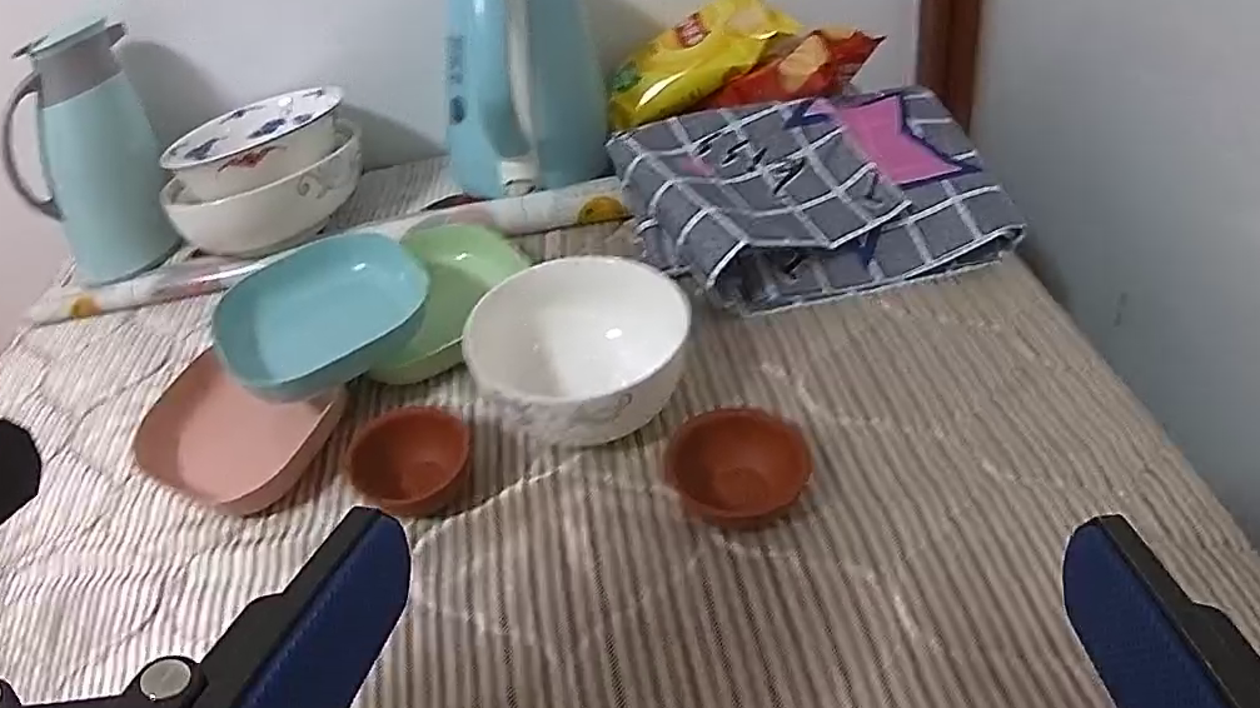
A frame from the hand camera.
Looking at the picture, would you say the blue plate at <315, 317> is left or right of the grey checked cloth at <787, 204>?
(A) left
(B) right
(A)
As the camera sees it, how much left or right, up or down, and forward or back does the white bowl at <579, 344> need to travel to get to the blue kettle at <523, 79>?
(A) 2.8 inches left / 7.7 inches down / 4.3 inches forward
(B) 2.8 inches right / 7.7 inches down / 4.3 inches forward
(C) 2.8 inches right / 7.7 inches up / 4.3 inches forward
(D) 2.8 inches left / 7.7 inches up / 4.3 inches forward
(D)
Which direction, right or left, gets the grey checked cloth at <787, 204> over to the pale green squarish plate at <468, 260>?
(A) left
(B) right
(A)
